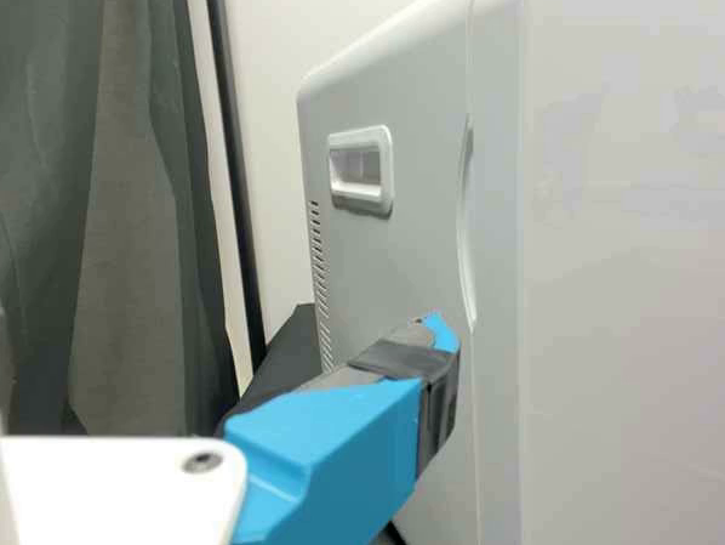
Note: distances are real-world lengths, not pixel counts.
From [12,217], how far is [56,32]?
0.220 meters

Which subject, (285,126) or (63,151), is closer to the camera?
(63,151)

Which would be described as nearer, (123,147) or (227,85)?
(123,147)

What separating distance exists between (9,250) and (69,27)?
26.8cm

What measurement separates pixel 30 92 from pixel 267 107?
1.189ft

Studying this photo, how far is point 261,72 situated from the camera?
0.901m

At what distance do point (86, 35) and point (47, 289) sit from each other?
1.000 ft

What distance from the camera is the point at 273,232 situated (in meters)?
0.961

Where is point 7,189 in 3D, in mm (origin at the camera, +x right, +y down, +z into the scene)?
(-398, -93, 621)

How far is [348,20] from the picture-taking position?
0.786m

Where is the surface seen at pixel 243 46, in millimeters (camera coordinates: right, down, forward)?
(-199, -376, 911)

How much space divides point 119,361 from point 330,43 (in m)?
0.533

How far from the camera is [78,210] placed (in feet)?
2.198

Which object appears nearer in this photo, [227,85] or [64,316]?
[64,316]

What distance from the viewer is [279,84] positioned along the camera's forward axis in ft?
2.903

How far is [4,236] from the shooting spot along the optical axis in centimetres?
61.5

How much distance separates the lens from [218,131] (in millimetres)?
949

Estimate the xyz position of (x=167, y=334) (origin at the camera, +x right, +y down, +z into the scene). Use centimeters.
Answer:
(-24.7, 7.8, 69.3)

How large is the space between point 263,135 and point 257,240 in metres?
0.187

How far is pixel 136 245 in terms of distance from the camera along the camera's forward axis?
674 millimetres

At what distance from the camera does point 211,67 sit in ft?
3.058
